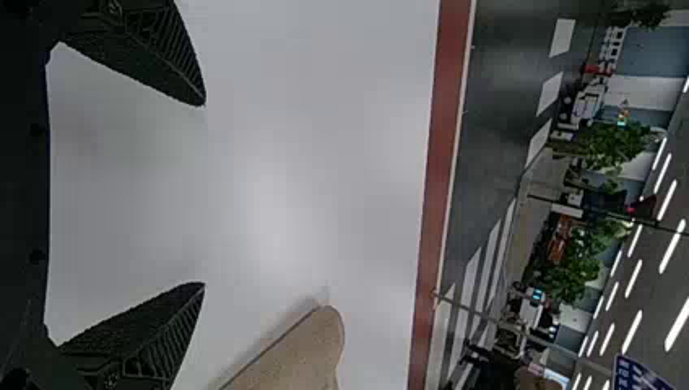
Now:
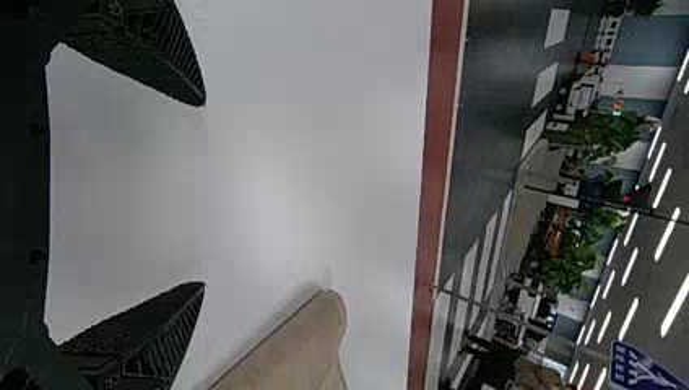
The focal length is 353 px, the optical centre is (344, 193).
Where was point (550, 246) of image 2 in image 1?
[553, 255]
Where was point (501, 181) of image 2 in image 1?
[504, 189]
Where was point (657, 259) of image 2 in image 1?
[661, 271]
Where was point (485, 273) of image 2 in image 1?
[486, 282]
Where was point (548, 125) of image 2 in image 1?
[552, 134]
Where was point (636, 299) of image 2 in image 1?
[639, 312]
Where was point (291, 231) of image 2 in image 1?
[289, 236]
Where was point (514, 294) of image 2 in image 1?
[516, 304]
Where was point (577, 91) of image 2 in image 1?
[582, 101]
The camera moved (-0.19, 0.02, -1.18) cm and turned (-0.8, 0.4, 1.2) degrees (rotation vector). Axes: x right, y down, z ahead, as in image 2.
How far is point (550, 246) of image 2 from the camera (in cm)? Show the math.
Same point in image 1: (553, 255)
Lens distortion: small
Corrected for the turn = (553, 255) rotated by (0.8, -0.4, -1.2) degrees = (550, 245)
Disparity in y = 245 - 246 = -1 px, too small to triangulate
Depth ~ 1022.5 cm
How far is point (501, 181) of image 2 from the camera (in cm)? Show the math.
Same point in image 1: (504, 189)
Lens distortion: small
Corrected for the turn = (504, 189) rotated by (0.8, -0.4, -1.2) degrees = (501, 181)
Disparity in x = 501 - 501 = 0 px, too small to triangulate
Depth ~ 530.0 cm
